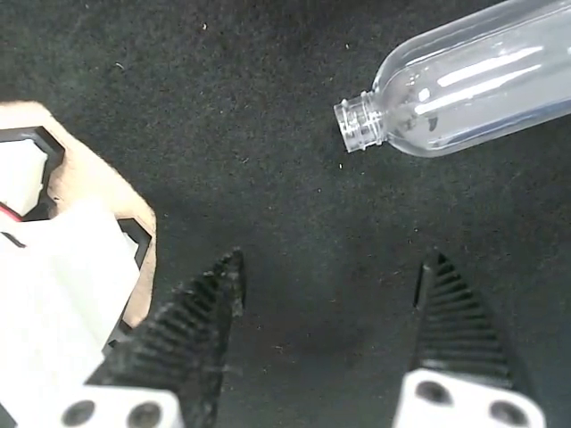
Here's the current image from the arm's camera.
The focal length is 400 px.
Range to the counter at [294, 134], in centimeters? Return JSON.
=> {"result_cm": 17}
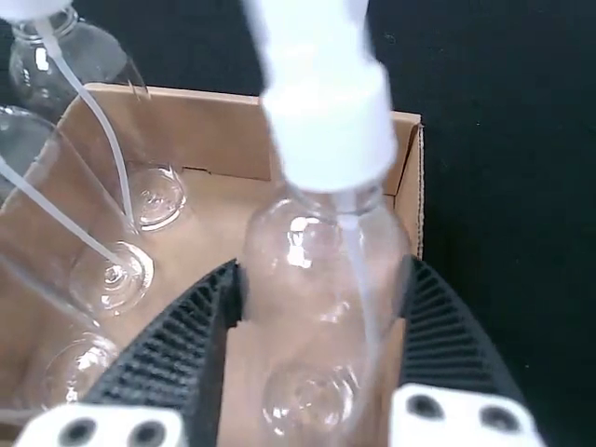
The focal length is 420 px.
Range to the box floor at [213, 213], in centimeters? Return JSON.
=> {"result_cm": 21}
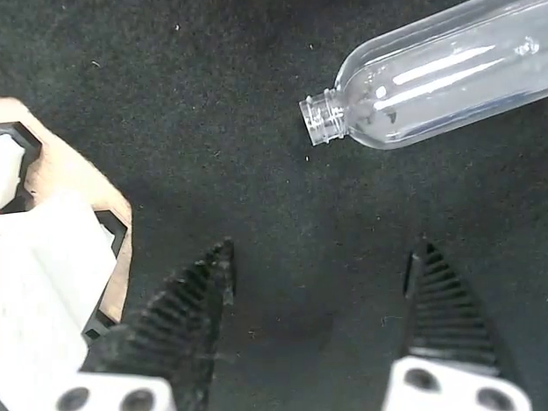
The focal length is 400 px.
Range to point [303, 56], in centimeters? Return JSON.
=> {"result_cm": 17}
